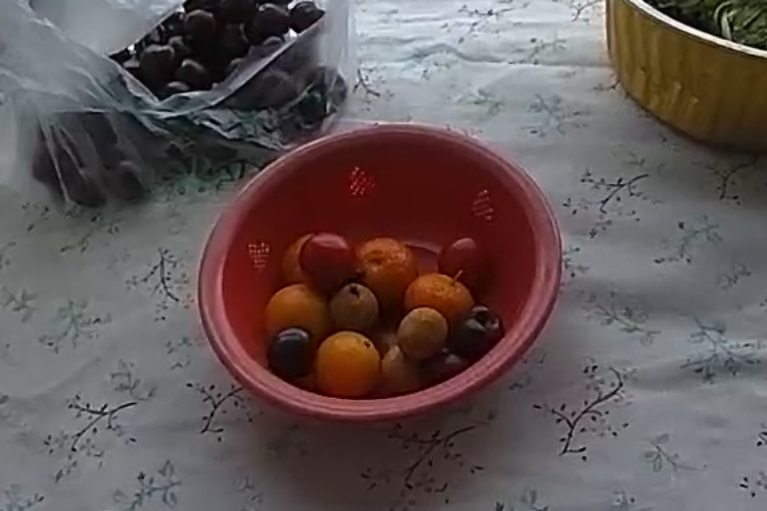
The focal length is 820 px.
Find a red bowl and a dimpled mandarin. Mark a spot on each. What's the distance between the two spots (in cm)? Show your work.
Red bowl: pixel (427, 188), depth ~ 49.3 cm
Dimpled mandarin: pixel (346, 368), depth ~ 42.8 cm
Gap in the image plane ~ 11.5 cm
Depth gap = 49.3 - 42.8 = 6.5 cm
Distance = sqrt(gap in the image plane**2 + depth gap**2) = sqrt(11.5**2 + 6.5**2) = 13.2 cm
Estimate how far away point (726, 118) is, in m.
0.513
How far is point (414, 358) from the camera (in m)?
0.431
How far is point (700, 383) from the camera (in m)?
0.452
